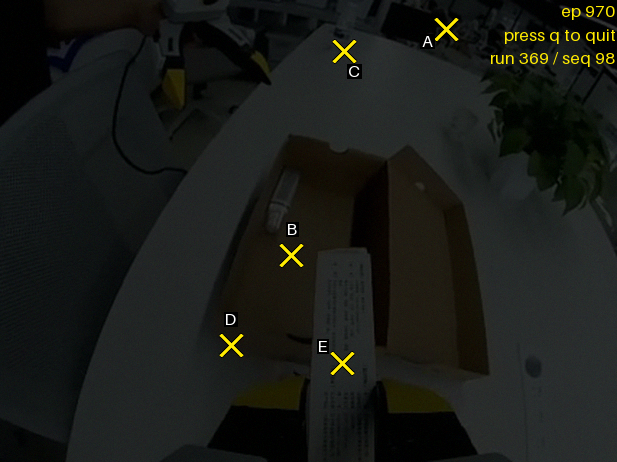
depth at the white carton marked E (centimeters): 11.6
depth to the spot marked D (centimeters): 30.6
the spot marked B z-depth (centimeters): 40.5
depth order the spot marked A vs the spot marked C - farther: spot marked A
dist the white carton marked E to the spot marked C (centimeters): 119.9
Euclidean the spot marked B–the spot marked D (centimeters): 14.8
